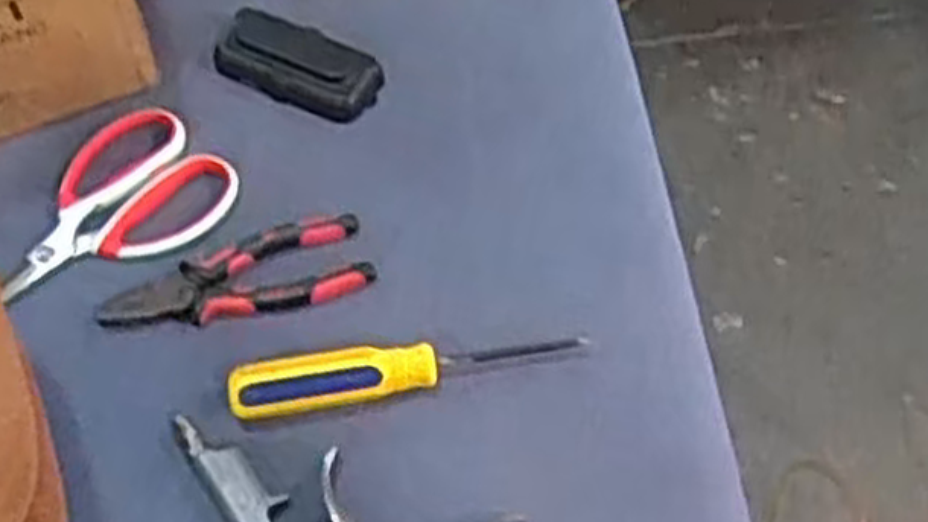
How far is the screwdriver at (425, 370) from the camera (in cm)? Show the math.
Edge pixels: (227, 395), (584, 339)
Actual span across the view ≈ 20.1 cm
Apparent span = √((584 - 227)² + (395 - 339)²) = 361 px
Focal length ≈ 1220 px
Depth = focal length · actual span / apparent span = 1220 · 20.1 / 361 = 67.9 cm
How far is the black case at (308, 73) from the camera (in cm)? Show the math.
Edge pixels: (223, 31), (375, 103)
Actual span across the view ≈ 10.9 cm
Apparent span = √((375 - 223)² + (103 - 31)²) = 168 px
Depth = focal length · actual span / apparent span = 1220 · 10.9 / 168 = 79.2 cm
